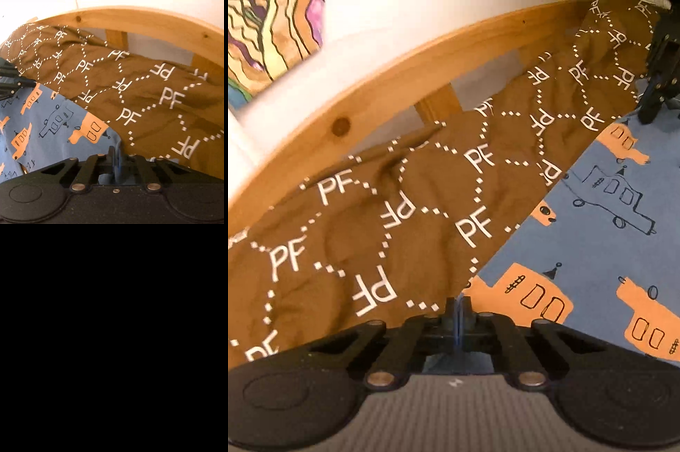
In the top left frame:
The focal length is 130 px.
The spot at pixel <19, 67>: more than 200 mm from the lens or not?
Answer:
yes
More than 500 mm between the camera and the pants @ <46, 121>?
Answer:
no
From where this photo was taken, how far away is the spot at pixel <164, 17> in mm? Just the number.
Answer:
151
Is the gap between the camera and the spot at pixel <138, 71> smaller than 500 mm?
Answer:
yes
